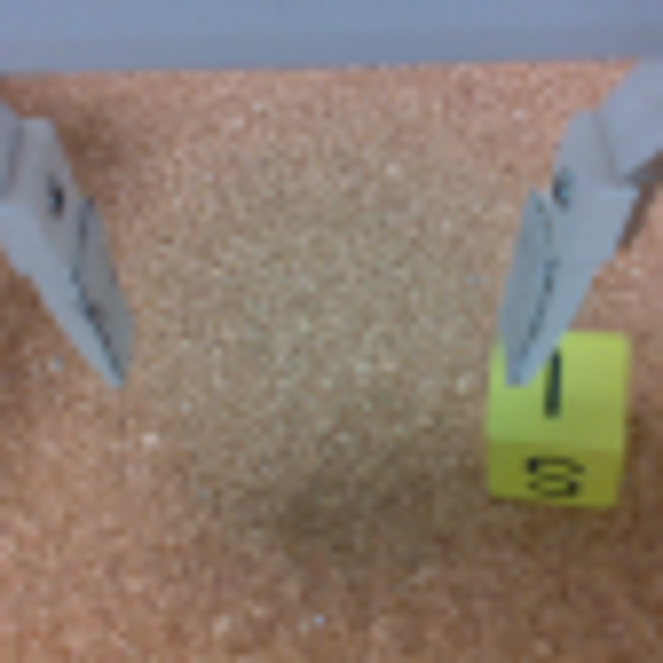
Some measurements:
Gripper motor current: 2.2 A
Input: How far does the yellow block near (548, 430) lie from the point of view of this shot?
Output: 21cm
Input: Work out how far the cork table near (319, 477) is from the yellow block near (548, 430).
Output: 8cm
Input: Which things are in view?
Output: Gripper fingers, a block, a speckled surface
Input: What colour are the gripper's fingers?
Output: The gripper's fingers are grey.
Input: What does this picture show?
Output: An open grey gripper is held above a speckled brown surface, with a marked block near its right finger.
Input: How far off is the cork table near (319, 477) from whoever took this picture?
Output: 25cm
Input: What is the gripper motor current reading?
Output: 2.2 A
